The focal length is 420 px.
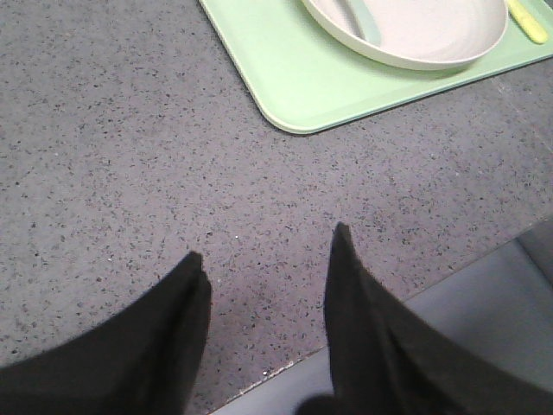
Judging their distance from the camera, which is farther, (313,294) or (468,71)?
(468,71)

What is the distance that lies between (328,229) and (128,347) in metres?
0.24

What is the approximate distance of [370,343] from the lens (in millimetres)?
89

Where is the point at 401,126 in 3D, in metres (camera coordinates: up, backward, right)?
(0.053, -0.367, 0.107)

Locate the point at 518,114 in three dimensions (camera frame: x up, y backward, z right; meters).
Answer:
(0.069, -0.402, 0.227)

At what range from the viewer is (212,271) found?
0.28m

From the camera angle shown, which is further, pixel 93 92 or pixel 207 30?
pixel 207 30

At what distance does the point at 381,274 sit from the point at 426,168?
106mm

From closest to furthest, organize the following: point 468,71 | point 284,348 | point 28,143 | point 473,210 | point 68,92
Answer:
point 284,348
point 28,143
point 68,92
point 473,210
point 468,71

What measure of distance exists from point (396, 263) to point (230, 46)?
0.22 metres

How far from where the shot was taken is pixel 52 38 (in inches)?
13.25

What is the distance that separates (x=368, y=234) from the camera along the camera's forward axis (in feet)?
1.02

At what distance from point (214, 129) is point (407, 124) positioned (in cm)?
16.7

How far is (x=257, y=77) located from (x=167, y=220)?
0.480 feet

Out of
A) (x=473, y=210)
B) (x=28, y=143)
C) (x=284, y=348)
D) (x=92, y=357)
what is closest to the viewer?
(x=92, y=357)

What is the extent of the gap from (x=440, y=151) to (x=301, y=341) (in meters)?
0.20

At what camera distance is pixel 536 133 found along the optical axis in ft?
1.30

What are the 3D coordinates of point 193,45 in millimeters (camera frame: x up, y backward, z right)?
(122, -363, -72)

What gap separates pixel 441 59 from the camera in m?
0.41

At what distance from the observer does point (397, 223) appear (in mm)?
320

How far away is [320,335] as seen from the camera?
0.27 meters

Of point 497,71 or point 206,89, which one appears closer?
point 206,89

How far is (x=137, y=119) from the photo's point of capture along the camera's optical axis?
0.32m
